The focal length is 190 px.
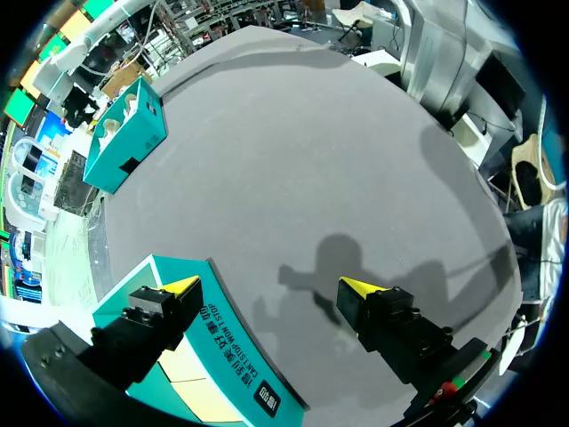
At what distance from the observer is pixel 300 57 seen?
445 mm

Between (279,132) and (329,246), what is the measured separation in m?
0.252

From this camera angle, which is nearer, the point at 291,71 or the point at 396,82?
the point at 291,71

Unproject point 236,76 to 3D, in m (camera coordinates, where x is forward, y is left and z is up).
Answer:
(0.475, 0.135, 0.433)

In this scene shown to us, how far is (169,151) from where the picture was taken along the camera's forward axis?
43.8 centimetres

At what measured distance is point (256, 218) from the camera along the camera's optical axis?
0.332 meters

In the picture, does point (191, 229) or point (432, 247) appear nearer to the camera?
point (432, 247)

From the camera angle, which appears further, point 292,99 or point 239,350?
point 292,99

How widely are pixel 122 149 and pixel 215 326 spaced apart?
52.3 cm

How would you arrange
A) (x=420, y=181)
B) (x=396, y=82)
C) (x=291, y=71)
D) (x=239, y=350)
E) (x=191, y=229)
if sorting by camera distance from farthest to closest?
1. (x=396, y=82)
2. (x=291, y=71)
3. (x=191, y=229)
4. (x=420, y=181)
5. (x=239, y=350)

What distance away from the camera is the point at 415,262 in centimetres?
25.1

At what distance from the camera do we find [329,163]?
331mm

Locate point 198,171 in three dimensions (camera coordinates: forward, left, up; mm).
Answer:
(391, 180, 94)

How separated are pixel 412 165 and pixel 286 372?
17.80 inches

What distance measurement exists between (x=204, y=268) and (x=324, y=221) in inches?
8.71

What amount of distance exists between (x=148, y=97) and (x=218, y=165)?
43.5cm

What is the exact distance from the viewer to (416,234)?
0.860 feet

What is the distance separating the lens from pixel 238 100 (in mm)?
432

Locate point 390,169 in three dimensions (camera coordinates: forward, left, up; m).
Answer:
(0.301, -0.211, 0.081)

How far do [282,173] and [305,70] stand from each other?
0.346 m

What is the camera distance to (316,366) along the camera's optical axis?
23.8 centimetres

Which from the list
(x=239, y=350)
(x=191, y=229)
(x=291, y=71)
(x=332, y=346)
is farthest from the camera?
(x=291, y=71)

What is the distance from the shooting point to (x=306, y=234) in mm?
306
